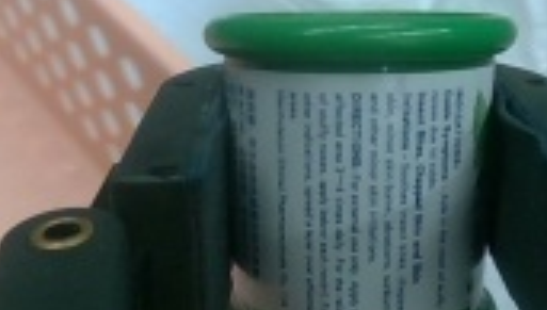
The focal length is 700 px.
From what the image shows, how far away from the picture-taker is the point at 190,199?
0.252ft

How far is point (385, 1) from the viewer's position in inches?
6.59

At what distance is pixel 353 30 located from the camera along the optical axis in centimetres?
8.0

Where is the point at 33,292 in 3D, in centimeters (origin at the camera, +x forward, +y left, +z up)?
(6.8, 2.3, -1.3)

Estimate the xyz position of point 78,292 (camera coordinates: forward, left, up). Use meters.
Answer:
(0.068, 0.019, -0.013)

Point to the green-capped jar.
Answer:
(359, 215)

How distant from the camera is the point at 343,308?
89 millimetres

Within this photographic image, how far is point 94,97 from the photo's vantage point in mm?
210

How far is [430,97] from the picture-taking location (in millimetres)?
77

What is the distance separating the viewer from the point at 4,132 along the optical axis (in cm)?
25.0

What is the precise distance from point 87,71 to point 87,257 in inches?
5.49

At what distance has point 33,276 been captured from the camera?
7.0cm
